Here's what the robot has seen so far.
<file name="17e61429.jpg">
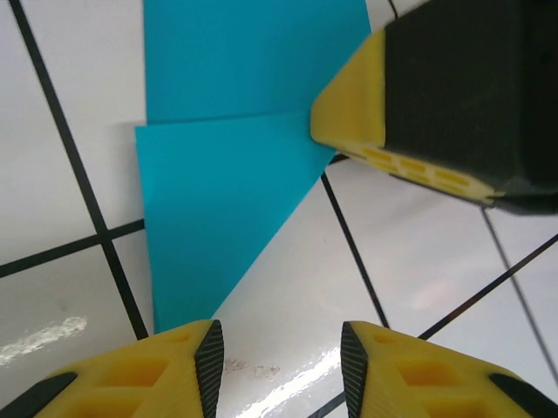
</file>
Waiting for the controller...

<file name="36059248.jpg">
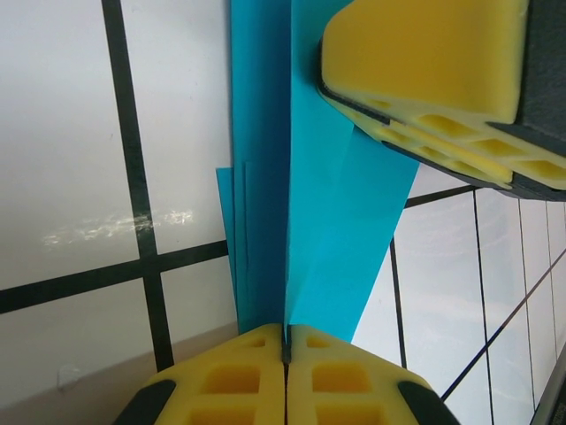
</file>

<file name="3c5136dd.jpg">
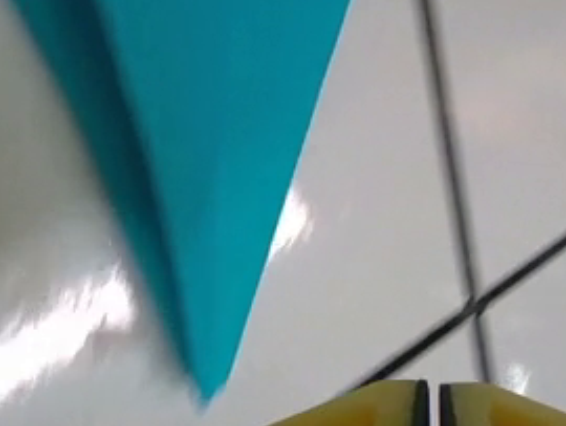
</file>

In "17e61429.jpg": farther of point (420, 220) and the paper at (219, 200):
point (420, 220)
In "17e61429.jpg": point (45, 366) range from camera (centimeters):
11
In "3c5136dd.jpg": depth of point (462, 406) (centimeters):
8
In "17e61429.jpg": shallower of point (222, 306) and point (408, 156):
point (408, 156)
